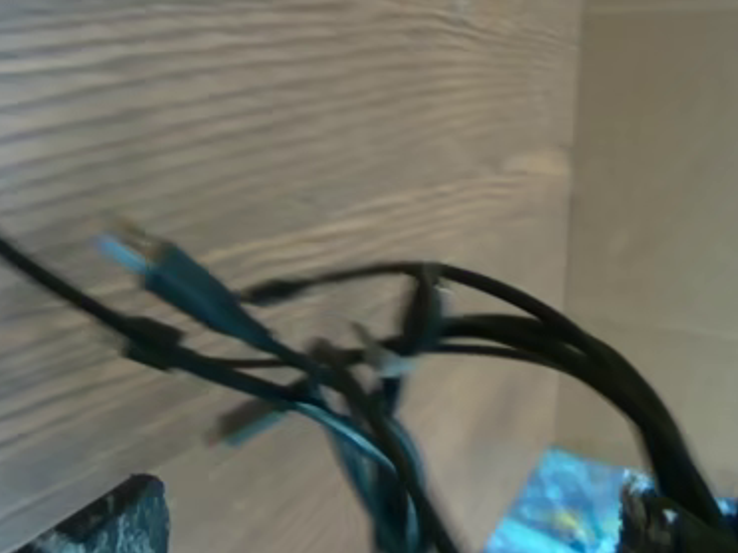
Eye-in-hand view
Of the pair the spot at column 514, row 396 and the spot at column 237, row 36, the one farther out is the spot at column 514, row 396.
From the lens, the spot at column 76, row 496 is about 26.4 centimetres away.
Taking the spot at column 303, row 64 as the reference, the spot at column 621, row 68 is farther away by 40.6 centimetres.
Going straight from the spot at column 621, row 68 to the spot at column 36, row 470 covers 73.3 centimetres.
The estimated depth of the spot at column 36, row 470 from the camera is 24.7 centimetres.
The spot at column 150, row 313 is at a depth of 28.2 centimetres.
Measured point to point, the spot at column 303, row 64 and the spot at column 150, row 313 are 15.5 centimetres apart.
